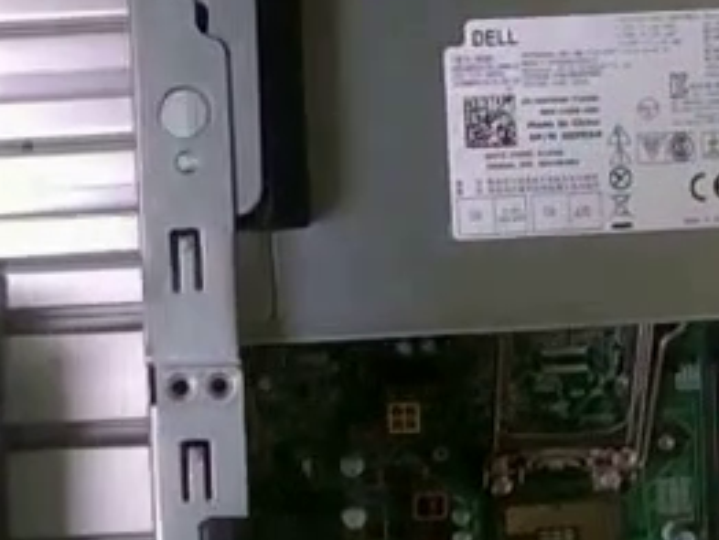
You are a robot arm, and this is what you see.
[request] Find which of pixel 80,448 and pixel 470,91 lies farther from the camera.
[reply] Pixel 80,448.
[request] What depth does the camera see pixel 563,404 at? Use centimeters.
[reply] 37.3 cm.
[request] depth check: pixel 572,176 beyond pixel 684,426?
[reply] No.
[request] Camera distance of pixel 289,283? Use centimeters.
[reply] 21.1 cm.
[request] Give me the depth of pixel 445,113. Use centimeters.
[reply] 21.5 cm.
